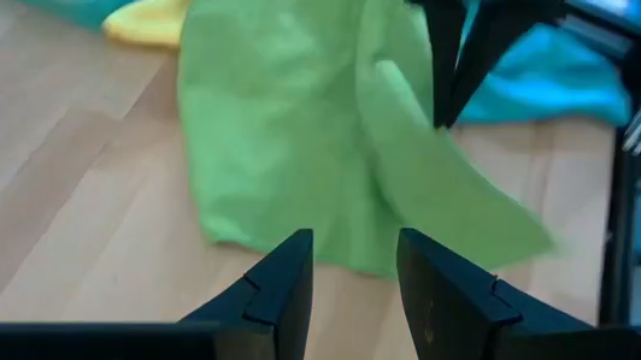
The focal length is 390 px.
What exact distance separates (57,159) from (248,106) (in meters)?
0.170

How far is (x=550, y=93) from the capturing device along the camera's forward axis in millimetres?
425

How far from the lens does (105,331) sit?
35 millimetres

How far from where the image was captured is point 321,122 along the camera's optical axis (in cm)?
37.1

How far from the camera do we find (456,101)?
212 mm

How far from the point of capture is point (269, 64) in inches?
15.15

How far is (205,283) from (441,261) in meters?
0.266

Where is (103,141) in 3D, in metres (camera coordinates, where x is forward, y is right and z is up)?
(0.341, -0.192, 0.034)

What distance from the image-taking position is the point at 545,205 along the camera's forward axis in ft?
1.275

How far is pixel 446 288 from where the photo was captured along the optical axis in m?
0.074

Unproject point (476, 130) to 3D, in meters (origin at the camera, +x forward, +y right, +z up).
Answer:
(0.409, 0.164, 0.052)

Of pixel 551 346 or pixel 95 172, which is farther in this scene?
pixel 95 172

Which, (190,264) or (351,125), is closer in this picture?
(190,264)

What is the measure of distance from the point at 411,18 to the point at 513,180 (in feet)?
0.621

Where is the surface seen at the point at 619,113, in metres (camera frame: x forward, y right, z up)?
(0.428, 0.331, 0.073)

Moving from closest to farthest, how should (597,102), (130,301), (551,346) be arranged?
(551,346) < (130,301) < (597,102)

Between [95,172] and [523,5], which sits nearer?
[523,5]

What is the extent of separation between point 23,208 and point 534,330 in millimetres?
372

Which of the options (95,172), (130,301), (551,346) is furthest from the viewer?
(95,172)

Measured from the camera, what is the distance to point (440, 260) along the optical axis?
3.28 inches

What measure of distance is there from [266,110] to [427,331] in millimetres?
309

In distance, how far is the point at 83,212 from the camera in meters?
0.317

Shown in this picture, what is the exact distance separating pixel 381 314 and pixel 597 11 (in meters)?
0.450
